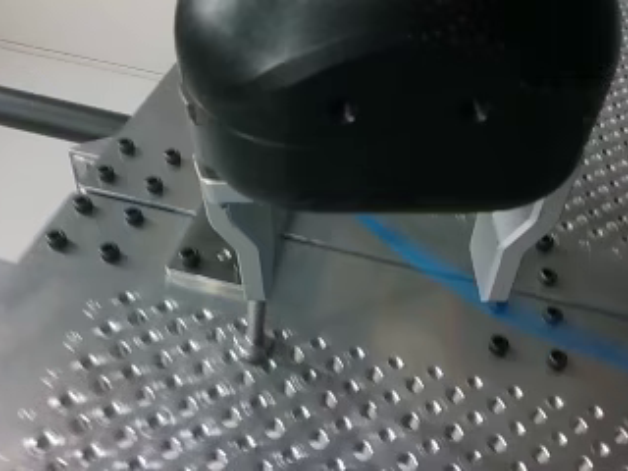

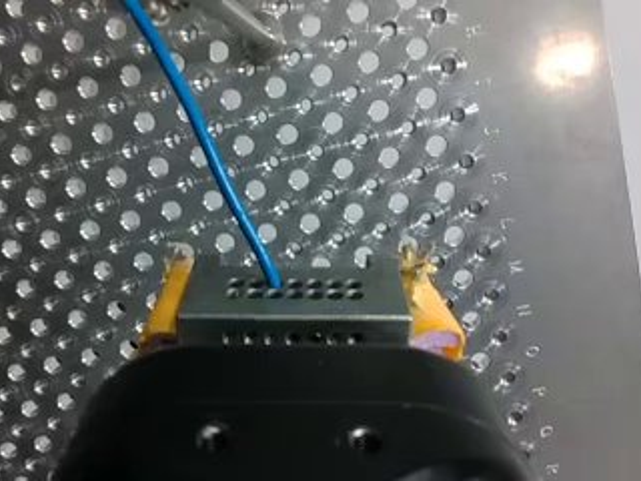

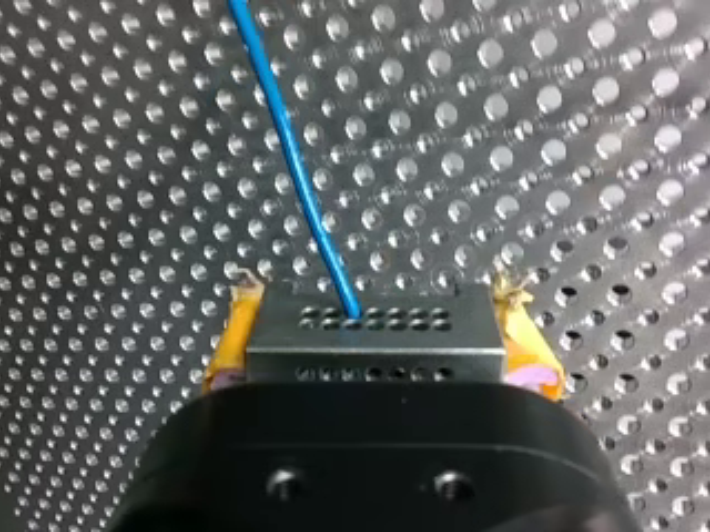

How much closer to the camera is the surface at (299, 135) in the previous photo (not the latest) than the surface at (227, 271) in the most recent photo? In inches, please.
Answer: 3.0 inches
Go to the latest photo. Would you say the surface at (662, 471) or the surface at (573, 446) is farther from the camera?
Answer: the surface at (662, 471)
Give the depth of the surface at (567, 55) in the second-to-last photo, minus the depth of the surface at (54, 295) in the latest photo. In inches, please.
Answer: -5.5 inches
